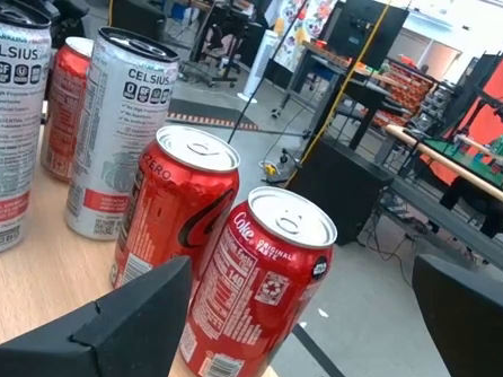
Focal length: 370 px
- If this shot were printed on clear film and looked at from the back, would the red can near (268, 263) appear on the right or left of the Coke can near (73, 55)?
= left
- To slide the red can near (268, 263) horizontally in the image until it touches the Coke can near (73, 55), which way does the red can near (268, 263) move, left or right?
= left
